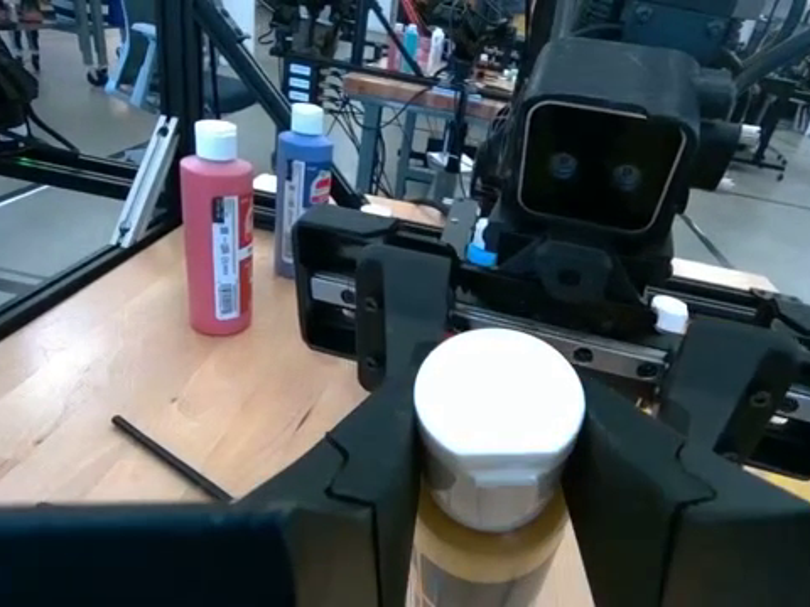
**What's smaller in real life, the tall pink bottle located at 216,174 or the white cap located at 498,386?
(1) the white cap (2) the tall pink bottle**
(1)

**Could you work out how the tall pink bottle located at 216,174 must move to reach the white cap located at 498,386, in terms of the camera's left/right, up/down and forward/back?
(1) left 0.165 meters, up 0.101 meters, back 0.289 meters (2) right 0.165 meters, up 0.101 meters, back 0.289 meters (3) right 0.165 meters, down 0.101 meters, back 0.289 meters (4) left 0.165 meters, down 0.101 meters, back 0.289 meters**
(3)

